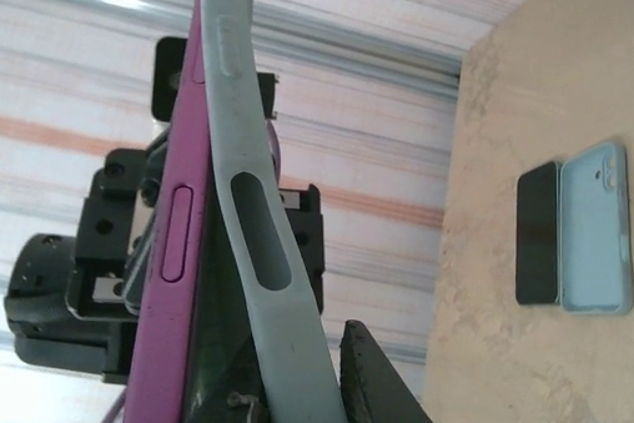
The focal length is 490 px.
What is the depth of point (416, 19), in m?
0.749
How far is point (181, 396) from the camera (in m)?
0.084
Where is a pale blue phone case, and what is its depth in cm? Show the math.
Location: (594, 271)
Opposite edges: (596, 146), (596, 313)
Size in the image = 313 - 146 = 167 px
Actual size: about 15.2 cm
Distance from the camera = focal length * actual size / size in the image = 490 * 15.2 / 167 = 44.6 cm
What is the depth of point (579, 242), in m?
0.451
